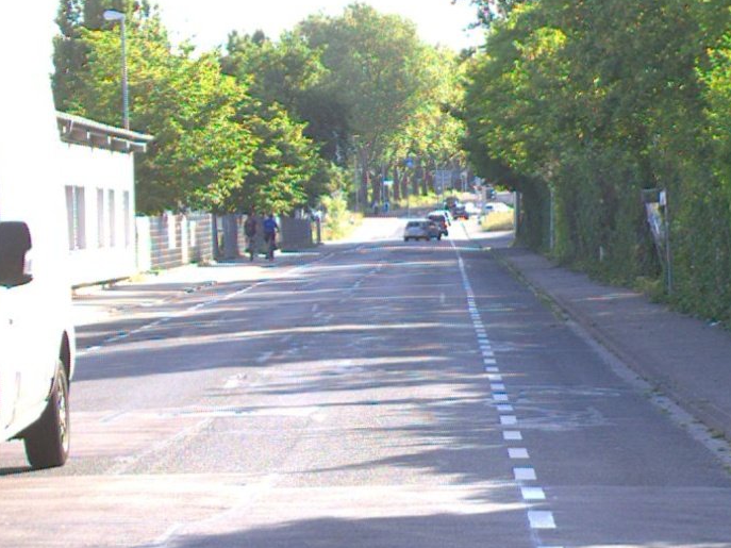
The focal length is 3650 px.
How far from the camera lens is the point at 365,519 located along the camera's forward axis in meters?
19.3

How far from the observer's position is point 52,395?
20.7 meters

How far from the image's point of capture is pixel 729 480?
75.1ft

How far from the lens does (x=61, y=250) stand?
809 inches

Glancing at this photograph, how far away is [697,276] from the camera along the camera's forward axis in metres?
64.0
